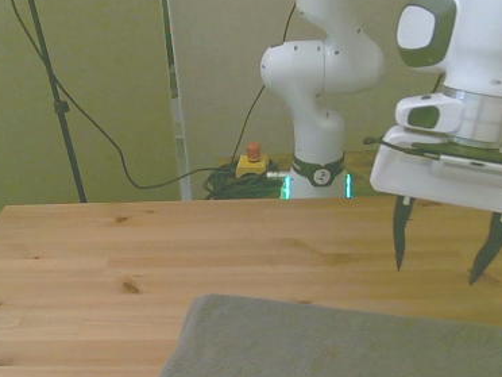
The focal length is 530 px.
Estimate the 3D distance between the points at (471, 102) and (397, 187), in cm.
11.9
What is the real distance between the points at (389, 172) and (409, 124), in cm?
6.0
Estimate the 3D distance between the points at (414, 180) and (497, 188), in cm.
8.5
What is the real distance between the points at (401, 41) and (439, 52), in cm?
6.4
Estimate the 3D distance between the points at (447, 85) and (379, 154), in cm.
9.9
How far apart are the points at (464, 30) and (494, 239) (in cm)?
23.0
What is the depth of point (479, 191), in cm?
58.1
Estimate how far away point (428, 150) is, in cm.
58.3
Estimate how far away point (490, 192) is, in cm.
57.9
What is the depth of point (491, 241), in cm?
60.5
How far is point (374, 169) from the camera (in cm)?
60.2
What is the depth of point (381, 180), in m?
0.606
